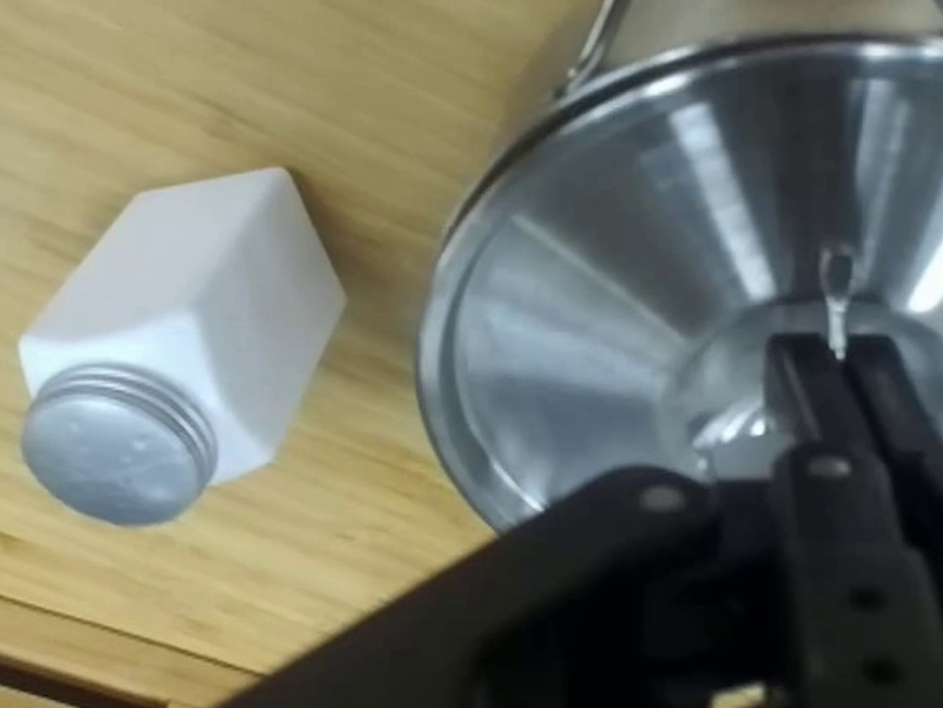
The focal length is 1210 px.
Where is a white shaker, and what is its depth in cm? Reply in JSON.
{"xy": [176, 337], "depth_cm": 20.0}
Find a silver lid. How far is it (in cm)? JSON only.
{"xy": [119, 444], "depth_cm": 19.7}
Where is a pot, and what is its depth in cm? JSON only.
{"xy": [812, 156], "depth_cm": 16.0}
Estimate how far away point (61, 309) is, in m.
0.213
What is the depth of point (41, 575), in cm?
33.8
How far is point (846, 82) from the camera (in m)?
0.155
